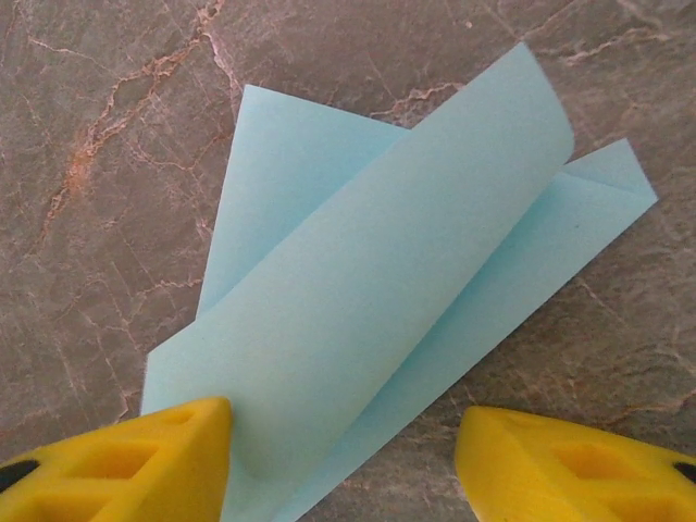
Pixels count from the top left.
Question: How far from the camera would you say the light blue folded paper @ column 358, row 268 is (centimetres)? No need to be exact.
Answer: 8

